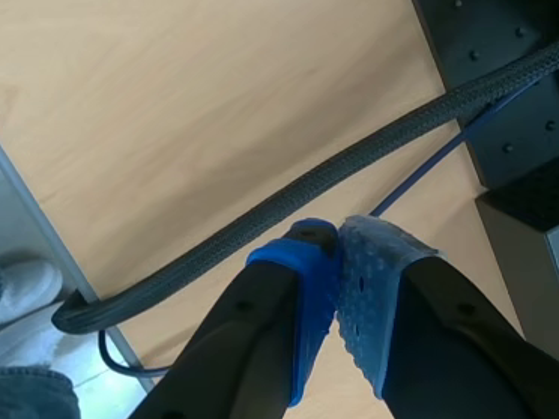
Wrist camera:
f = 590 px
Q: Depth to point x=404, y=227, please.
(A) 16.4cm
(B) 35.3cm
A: (B) 35.3cm
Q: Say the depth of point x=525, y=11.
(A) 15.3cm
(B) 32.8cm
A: (B) 32.8cm
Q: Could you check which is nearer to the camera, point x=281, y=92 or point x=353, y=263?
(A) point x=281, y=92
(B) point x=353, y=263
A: (B) point x=353, y=263
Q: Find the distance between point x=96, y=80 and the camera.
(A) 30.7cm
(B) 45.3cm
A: (A) 30.7cm
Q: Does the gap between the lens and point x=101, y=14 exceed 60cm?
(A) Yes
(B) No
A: (B) No
